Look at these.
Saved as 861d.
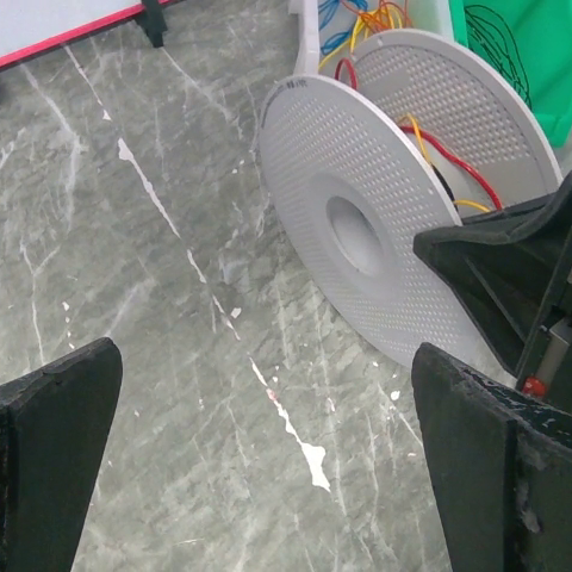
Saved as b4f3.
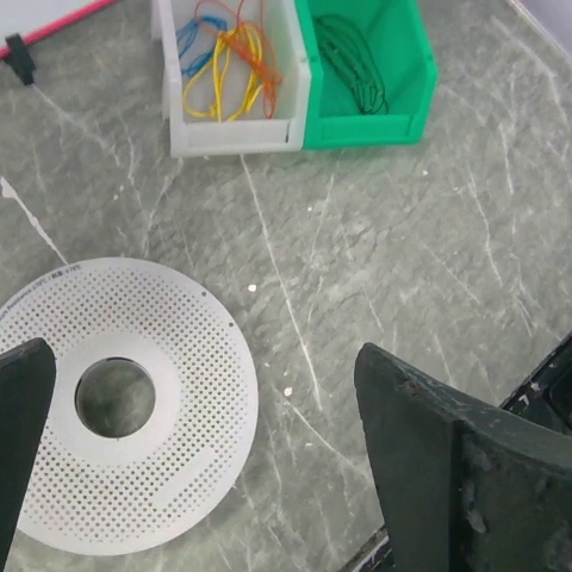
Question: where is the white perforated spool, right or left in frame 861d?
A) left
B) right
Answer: B)

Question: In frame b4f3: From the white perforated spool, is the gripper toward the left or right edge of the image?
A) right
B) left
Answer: A)

